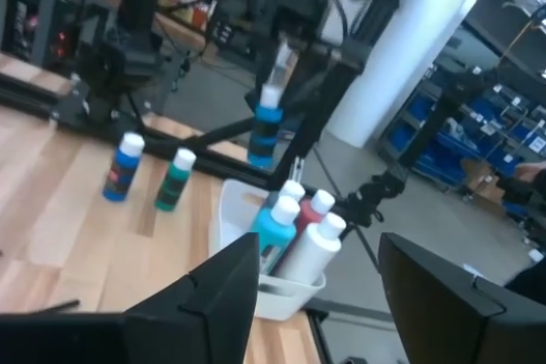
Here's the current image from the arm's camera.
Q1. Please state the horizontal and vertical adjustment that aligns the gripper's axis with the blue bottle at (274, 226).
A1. Left: 1.4 inches; down: 4.4 inches

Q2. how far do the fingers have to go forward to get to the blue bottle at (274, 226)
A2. 9.6 inches

